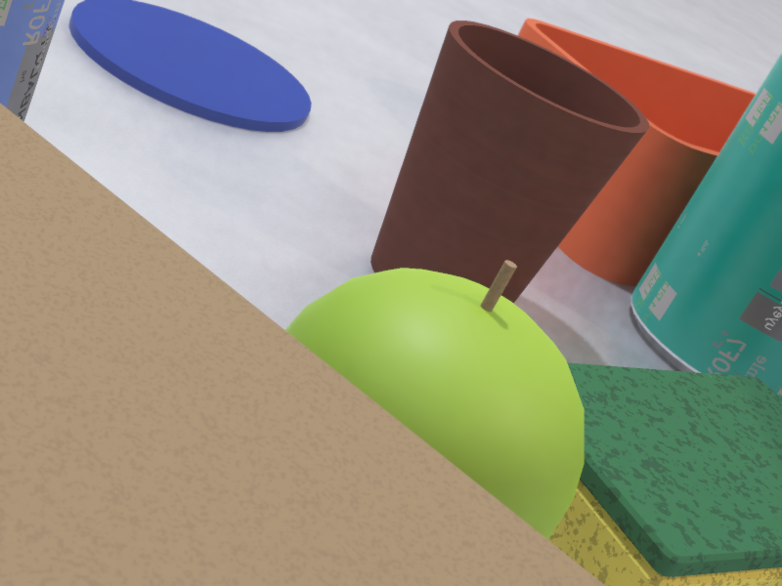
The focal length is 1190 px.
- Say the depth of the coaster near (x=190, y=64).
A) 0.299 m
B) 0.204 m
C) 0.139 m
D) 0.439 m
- D
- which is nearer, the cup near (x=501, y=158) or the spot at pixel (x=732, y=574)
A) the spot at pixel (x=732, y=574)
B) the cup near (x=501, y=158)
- A
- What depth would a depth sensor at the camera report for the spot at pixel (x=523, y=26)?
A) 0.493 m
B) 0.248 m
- A
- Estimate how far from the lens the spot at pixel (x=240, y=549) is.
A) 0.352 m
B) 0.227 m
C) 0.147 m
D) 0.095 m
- C
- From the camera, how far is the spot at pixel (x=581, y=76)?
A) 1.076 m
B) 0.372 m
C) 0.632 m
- B
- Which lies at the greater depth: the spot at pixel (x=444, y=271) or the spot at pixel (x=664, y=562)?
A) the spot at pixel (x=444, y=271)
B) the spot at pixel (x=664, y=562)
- A
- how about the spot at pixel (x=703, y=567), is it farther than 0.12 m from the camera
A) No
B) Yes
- B
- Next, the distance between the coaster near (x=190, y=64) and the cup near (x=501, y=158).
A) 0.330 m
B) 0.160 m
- B
